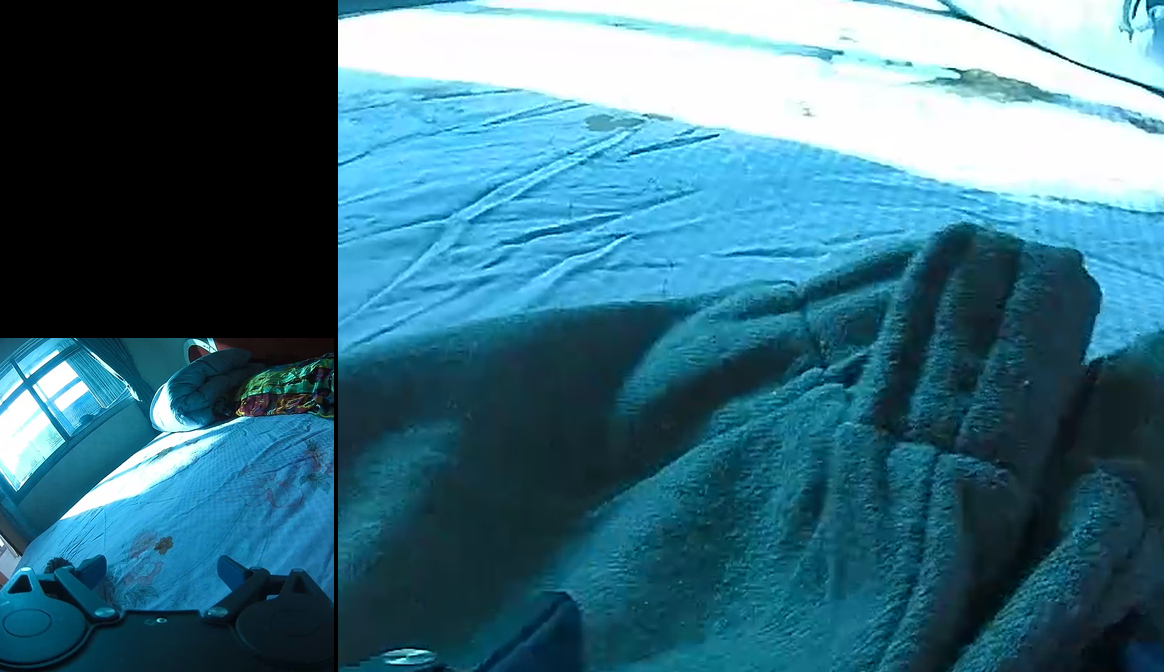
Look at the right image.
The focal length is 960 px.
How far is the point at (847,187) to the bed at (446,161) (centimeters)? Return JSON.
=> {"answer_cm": 23.8}
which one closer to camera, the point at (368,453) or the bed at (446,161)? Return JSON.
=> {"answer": "point at (368,453)"}
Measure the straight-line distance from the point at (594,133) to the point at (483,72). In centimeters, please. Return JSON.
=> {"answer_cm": 22.1}
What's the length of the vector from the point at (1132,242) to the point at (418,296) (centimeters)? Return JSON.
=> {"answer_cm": 35.9}
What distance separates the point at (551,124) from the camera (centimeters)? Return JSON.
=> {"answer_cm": 62.1}
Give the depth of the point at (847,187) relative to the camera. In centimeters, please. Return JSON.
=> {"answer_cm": 53.0}
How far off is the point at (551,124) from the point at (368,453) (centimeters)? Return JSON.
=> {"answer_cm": 45.9}
